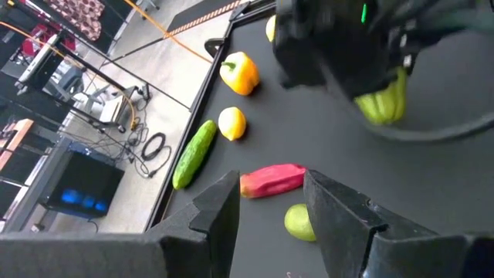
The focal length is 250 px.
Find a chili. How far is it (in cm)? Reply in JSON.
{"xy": [272, 179], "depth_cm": 38.9}
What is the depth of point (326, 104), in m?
0.435
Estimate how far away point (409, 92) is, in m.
0.363
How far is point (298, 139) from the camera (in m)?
0.434
